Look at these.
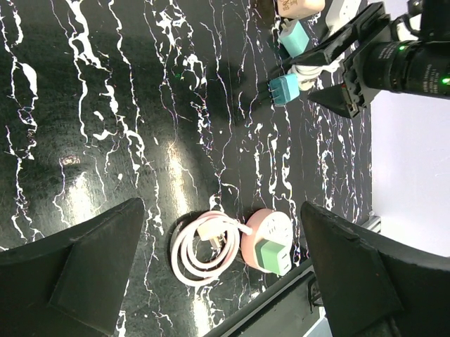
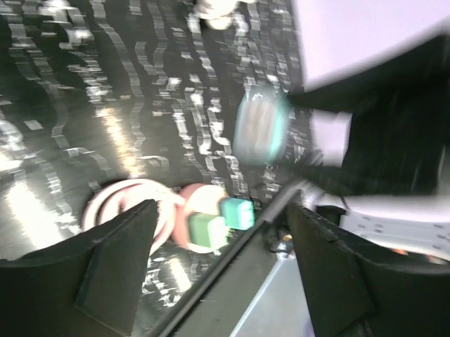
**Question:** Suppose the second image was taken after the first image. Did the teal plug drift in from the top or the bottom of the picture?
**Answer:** The top

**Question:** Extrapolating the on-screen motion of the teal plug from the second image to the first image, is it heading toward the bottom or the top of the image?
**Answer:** The top

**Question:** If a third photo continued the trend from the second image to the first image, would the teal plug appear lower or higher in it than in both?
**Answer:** Higher

